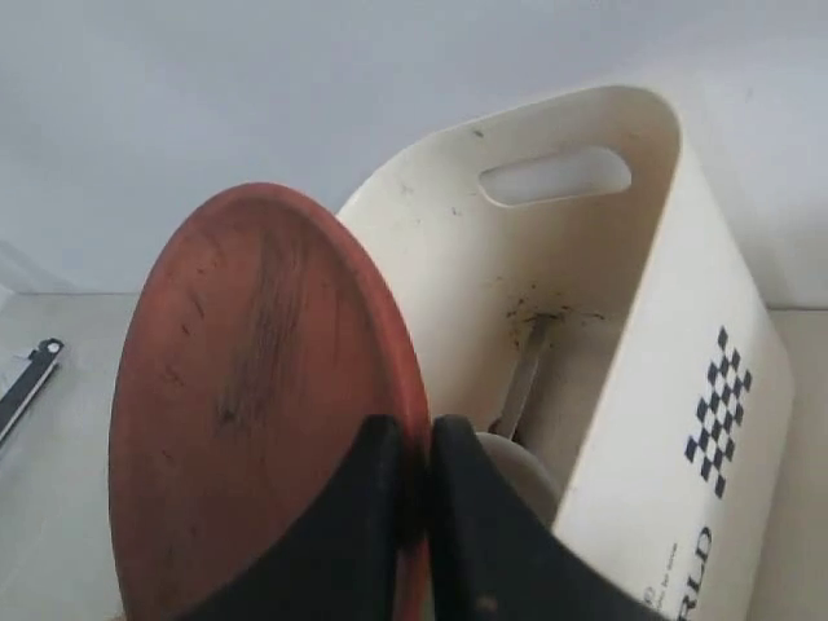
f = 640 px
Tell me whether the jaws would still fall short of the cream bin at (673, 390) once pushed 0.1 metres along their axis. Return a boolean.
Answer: false
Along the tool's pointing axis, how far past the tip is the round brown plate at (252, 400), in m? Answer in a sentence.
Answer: The round brown plate at (252, 400) lies ahead of the gripper tips, along the gripper axis, by 0.04 metres.
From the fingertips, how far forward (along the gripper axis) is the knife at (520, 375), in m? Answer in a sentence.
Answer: In the gripper's forward direction, the gap from the tips to the knife at (520, 375) measures 0.22 metres.
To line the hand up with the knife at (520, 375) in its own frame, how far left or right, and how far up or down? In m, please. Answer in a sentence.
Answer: The gripper should go 0.06 metres to the right and 0.10 metres down.
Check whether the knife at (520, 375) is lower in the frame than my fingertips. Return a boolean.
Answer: False.
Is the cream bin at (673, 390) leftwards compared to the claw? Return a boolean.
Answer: false
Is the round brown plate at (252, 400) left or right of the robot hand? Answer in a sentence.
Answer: Aligning the TCP with the round brown plate at (252, 400) requires a shift to the left.
